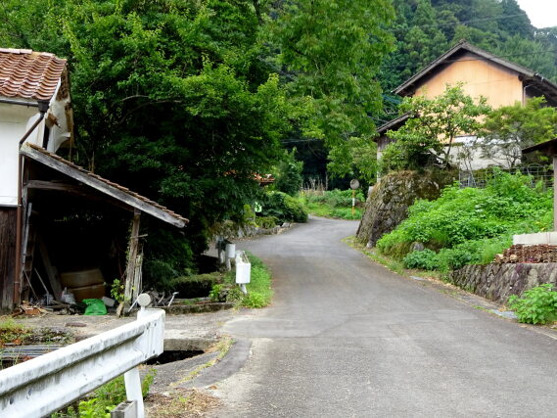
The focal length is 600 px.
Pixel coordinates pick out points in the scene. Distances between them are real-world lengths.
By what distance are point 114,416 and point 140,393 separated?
1.44ft

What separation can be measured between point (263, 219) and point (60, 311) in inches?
1070

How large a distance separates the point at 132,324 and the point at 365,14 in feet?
54.0

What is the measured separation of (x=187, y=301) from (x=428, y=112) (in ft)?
51.1

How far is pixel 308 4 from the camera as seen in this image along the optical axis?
61.5ft

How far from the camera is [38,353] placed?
8055 millimetres

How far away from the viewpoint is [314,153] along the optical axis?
60100 millimetres

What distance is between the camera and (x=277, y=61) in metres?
19.3

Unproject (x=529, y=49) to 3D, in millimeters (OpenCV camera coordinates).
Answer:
(22300, -14197, 53337)

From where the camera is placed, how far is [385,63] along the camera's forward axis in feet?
168

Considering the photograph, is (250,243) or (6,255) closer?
(6,255)

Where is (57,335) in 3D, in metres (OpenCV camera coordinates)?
(-3.66, 2.09, 9.99)

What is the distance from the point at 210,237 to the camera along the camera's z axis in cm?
2325

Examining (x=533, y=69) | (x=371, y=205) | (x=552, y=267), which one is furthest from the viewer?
(x=533, y=69)

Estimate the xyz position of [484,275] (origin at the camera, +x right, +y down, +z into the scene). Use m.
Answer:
(5.15, 1.67, 15.02)

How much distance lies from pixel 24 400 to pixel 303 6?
57.6ft

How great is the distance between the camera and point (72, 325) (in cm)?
1096

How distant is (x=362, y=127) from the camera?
20.5m

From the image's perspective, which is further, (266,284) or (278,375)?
(266,284)

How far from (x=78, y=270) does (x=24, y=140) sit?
14.5 feet

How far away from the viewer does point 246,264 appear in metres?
14.4

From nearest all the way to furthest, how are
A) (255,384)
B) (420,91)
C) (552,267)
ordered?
1. (255,384)
2. (552,267)
3. (420,91)

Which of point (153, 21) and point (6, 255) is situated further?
point (153, 21)
